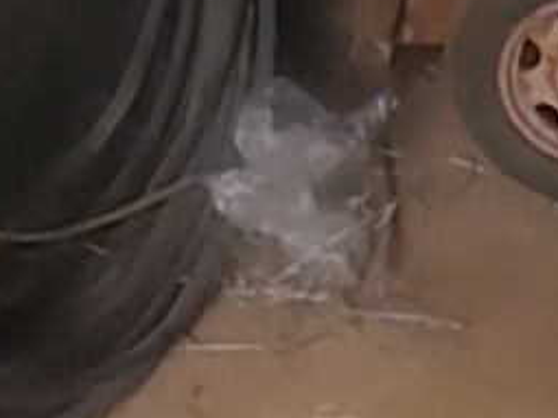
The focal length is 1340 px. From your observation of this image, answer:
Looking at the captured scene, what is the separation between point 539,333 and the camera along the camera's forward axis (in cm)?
136.0

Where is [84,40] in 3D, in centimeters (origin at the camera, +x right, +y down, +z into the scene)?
(-23.0, -19.9, 162.5)

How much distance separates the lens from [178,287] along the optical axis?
1404 mm

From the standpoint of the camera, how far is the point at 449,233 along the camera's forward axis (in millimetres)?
1531

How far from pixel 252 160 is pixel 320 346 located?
0.231 m

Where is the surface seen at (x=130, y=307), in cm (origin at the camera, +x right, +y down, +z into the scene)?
(-15.0, 10.0, 136.0)

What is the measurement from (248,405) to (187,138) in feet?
1.222

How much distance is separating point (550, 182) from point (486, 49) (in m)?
0.179

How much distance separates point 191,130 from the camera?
60.97 inches

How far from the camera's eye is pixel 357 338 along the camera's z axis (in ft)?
4.513

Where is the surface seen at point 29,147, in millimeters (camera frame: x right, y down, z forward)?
(-290, -70, 1586)

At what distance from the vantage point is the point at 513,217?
154.9 cm

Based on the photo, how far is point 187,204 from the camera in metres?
1.461

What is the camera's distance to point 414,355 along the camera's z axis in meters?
1.345

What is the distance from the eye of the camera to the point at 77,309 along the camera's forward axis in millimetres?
1329
